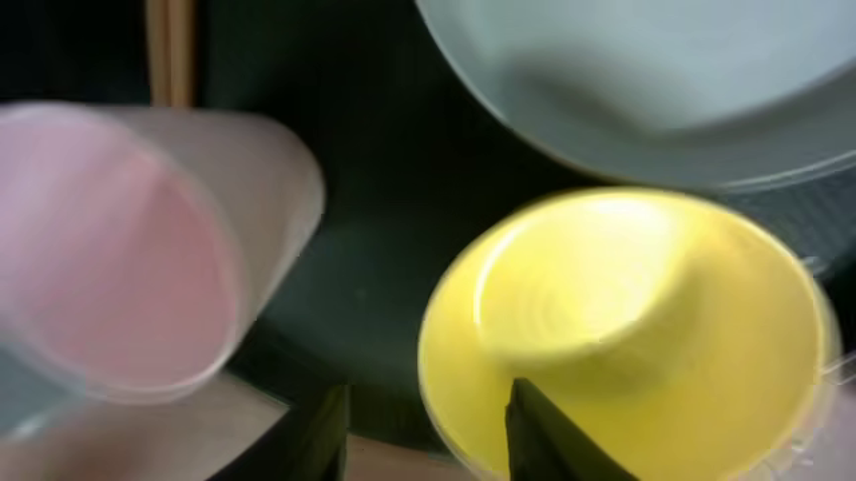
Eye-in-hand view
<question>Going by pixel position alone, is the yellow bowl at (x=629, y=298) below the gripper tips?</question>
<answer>No.</answer>
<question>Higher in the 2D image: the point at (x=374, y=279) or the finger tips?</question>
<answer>The point at (x=374, y=279).</answer>
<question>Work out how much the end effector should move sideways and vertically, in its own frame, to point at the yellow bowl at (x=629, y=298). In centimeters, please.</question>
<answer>Right: 8.0 cm and down: 2.0 cm.</answer>
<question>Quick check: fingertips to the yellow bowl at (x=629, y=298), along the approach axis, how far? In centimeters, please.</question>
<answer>7.3 cm.</answer>
